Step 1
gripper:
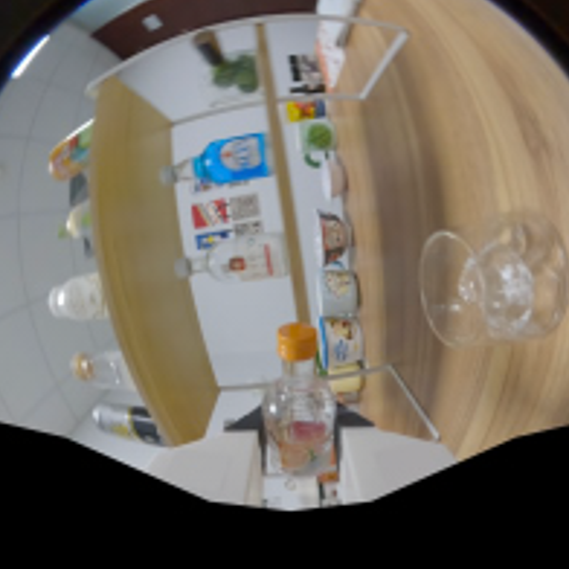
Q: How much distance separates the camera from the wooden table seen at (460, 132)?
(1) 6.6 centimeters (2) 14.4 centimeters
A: (2) 14.4 centimeters
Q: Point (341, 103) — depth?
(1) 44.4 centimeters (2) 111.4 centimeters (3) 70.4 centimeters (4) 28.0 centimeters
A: (1) 44.4 centimeters
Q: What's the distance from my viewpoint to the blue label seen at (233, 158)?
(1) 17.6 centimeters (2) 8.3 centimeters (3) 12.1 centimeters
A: (1) 17.6 centimeters
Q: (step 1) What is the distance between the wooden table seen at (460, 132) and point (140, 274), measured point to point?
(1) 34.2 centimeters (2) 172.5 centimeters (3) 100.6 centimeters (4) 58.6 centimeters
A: (1) 34.2 centimeters
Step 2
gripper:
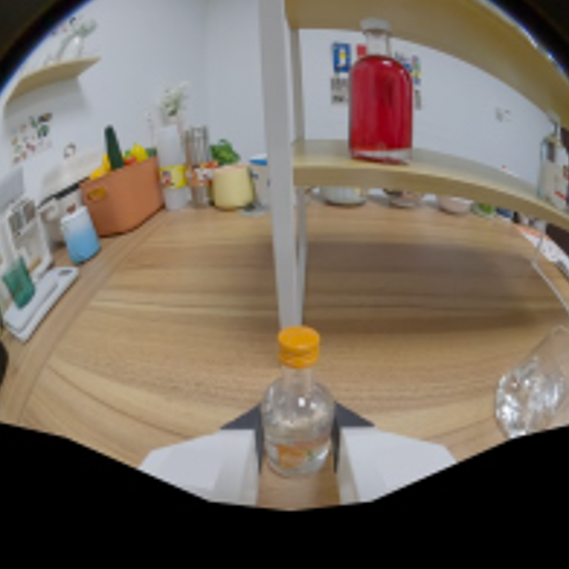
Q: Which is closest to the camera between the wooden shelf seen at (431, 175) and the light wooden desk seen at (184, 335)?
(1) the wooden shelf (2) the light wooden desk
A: (1) the wooden shelf
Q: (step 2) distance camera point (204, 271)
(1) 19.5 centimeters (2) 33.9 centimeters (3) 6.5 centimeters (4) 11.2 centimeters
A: (2) 33.9 centimeters
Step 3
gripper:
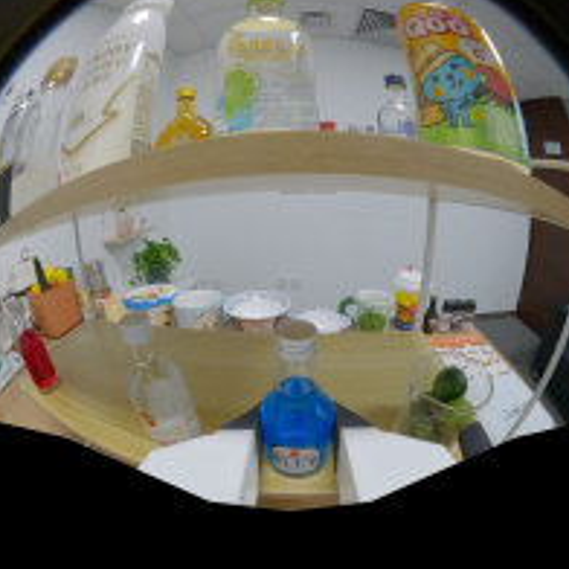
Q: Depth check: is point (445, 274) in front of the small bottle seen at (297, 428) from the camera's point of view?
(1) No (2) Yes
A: (1) No
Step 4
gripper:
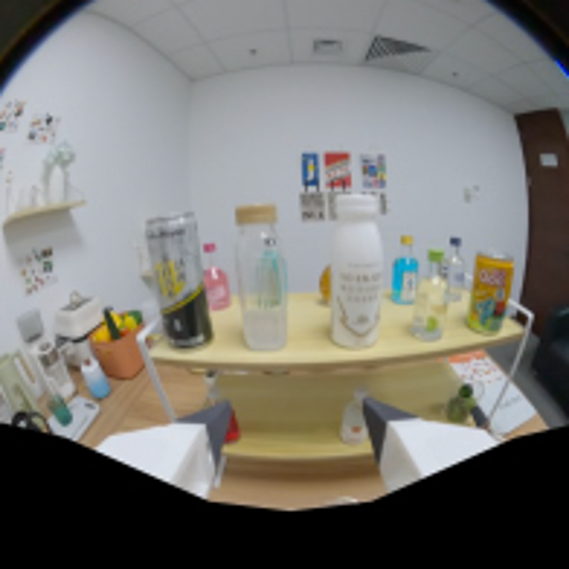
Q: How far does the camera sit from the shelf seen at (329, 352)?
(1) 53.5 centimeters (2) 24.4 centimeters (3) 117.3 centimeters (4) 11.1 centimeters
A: (2) 24.4 centimeters
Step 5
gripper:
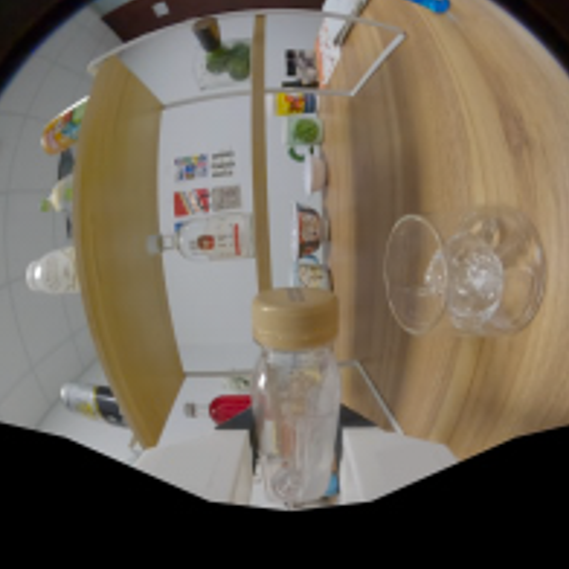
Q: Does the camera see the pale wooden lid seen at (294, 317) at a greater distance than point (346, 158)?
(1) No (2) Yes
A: (1) No
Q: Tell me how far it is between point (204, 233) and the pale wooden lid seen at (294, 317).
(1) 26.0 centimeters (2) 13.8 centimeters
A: (2) 13.8 centimeters
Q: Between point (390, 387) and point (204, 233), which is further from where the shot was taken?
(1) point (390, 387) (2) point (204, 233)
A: (1) point (390, 387)
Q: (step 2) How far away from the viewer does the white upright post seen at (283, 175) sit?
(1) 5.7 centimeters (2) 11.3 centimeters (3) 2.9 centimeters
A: (2) 11.3 centimeters
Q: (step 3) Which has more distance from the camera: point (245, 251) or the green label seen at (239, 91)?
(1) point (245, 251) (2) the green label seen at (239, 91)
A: (1) point (245, 251)
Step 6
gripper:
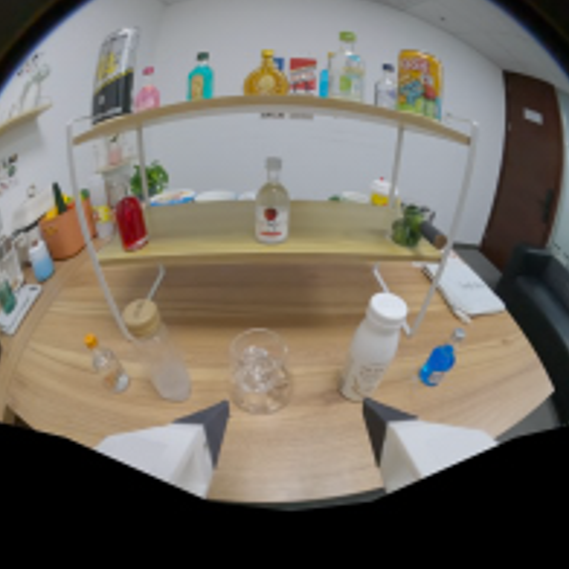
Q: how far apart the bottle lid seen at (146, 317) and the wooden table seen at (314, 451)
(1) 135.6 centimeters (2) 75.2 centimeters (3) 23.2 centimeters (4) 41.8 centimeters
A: (3) 23.2 centimeters
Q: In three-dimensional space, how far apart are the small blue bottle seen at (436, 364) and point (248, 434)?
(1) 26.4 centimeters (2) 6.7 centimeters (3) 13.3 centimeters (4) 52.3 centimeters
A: (1) 26.4 centimeters
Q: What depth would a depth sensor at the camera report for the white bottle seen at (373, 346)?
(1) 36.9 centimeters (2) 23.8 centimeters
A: (2) 23.8 centimeters
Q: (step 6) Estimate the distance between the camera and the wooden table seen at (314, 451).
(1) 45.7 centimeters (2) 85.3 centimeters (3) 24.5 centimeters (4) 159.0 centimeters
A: (3) 24.5 centimeters
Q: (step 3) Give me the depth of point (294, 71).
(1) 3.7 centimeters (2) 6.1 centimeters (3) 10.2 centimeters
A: (2) 6.1 centimeters
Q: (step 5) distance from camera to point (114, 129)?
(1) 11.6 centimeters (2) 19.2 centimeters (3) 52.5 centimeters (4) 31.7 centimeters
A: (2) 19.2 centimeters
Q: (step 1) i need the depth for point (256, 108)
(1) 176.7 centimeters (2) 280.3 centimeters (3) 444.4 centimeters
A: (1) 176.7 centimeters
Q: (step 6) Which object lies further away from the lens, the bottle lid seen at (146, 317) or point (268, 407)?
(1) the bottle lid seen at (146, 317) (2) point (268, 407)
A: (2) point (268, 407)
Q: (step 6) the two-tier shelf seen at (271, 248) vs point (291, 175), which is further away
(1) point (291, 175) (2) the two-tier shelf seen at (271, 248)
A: (1) point (291, 175)
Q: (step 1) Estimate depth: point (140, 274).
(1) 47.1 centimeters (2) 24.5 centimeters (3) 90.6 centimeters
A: (2) 24.5 centimeters
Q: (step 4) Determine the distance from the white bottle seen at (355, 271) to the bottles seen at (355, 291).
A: 1.9 centimeters.
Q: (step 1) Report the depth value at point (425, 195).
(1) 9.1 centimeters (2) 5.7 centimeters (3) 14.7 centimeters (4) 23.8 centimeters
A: (4) 23.8 centimeters
